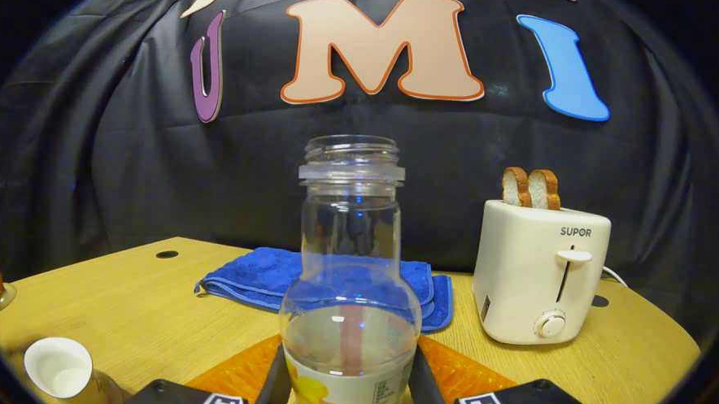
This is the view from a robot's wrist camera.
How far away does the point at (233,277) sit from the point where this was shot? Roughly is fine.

35 centimeters.

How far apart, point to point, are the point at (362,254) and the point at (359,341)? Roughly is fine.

4 centimeters.

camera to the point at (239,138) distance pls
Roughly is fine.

51 centimeters.

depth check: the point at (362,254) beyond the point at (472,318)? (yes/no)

No.

